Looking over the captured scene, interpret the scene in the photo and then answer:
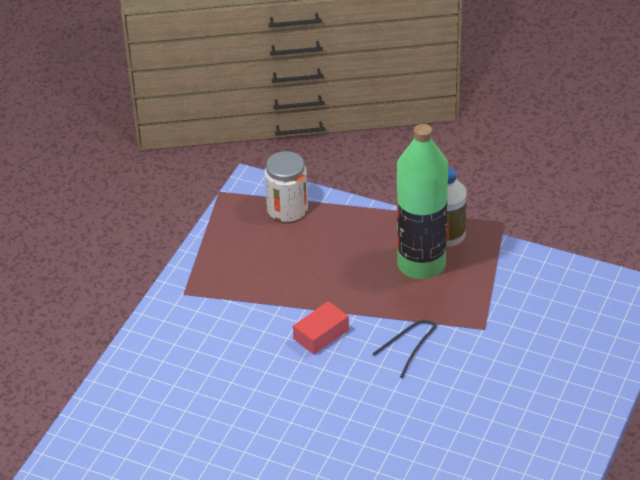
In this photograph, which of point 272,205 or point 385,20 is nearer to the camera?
point 272,205

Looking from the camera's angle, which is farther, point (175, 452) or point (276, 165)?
point (276, 165)

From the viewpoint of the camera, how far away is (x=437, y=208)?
329.5cm

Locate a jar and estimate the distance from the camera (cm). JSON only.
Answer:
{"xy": [286, 186], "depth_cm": 345.5}

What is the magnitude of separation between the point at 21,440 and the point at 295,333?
1.190 meters

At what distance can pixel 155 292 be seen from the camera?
3397mm

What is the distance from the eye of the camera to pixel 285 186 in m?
3.455

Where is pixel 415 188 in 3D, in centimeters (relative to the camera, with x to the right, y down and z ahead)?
(16.4, -8.9, 325.6)

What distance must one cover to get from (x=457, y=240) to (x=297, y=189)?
307 millimetres

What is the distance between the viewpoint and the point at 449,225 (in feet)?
11.236

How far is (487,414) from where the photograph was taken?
3160 millimetres

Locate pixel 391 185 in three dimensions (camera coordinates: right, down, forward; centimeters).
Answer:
(18.3, -14.0, 485.2)

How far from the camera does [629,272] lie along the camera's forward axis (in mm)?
3399

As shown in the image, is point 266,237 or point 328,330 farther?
point 266,237

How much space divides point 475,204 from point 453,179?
1.417 metres

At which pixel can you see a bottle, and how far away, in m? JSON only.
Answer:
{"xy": [422, 207], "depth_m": 3.283}

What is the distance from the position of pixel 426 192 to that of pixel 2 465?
4.652 ft

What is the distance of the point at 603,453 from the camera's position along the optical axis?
3.090 metres

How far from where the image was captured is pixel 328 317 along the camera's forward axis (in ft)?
10.784
